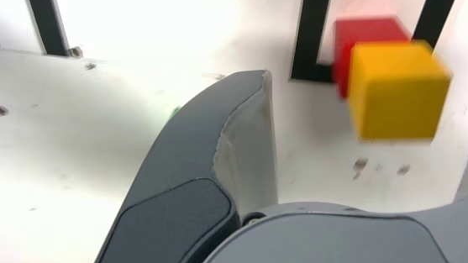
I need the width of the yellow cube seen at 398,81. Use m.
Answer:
About 0.051m.
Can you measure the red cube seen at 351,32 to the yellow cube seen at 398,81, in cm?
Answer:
About 5.9cm.
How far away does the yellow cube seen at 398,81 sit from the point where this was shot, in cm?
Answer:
About 15.5cm.
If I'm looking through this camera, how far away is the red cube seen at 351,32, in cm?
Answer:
About 20.3cm.
